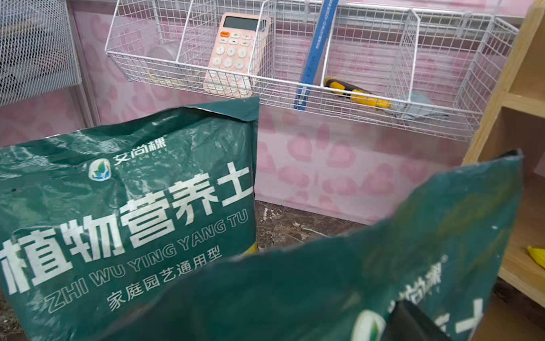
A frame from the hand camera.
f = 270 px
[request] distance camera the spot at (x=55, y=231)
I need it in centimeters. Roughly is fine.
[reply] Around 18cm.
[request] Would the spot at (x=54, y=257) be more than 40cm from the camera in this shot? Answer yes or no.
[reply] No
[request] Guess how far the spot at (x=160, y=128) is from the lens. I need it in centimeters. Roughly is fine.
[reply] About 24cm.
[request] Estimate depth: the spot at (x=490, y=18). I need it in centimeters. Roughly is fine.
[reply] Roughly 38cm.
